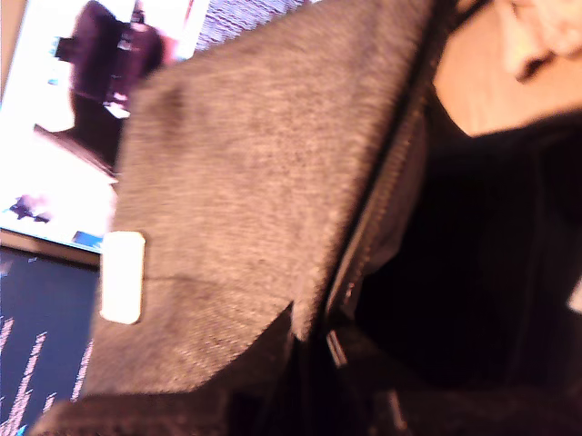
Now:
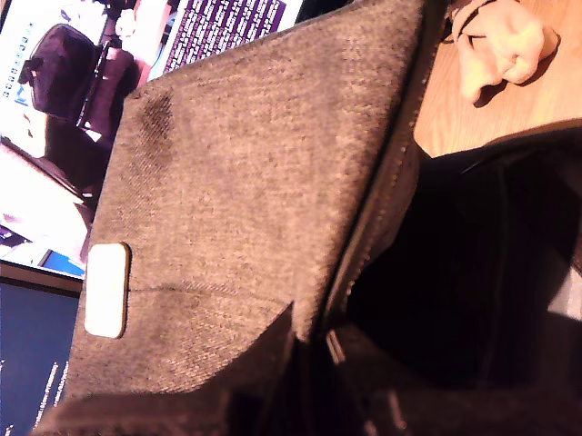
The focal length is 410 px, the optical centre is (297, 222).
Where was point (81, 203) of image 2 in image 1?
[116, 182]
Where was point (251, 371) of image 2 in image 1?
on the gripper
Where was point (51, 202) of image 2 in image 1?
[83, 181]
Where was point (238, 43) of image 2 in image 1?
[266, 16]
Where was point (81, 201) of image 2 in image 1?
[116, 181]
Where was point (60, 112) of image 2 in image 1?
[92, 90]
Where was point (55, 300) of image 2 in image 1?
[90, 276]
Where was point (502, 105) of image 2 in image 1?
[549, 82]
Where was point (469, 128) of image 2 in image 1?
[511, 106]
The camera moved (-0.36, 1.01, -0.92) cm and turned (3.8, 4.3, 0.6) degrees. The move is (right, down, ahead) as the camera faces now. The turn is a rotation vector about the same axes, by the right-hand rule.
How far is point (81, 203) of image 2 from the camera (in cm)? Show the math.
Match in image 1: (116, 182)
Lens distortion: small
Without the rotation = (116, 182) rotated by (-3.8, -4.3, -0.6) degrees = (78, 210)
Parallax in y = 210 - 203 = 7 px, too small to triangulate
Depth ≈ 49.4 cm
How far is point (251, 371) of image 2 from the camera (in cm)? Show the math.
Match in image 1: it moves with the camera, so can't triangulate
Depth ≈ 8.7 cm
